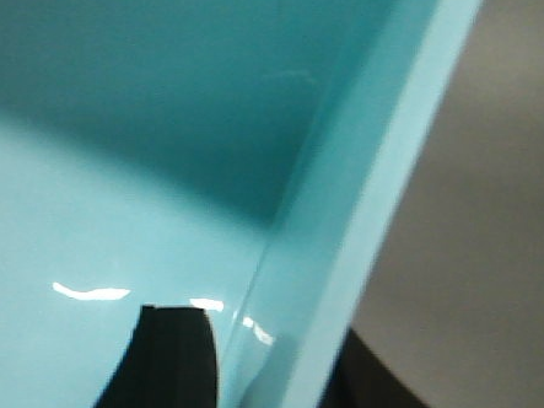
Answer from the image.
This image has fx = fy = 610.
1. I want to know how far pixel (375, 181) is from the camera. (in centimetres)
approximately 8 centimetres
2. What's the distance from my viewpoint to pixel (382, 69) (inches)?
approximately 4 inches
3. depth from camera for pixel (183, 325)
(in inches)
approximately 4 inches
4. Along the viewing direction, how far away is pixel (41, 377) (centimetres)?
approximately 19 centimetres
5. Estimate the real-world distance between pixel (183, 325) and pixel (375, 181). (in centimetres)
approximately 4 centimetres
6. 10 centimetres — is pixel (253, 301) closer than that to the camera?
no
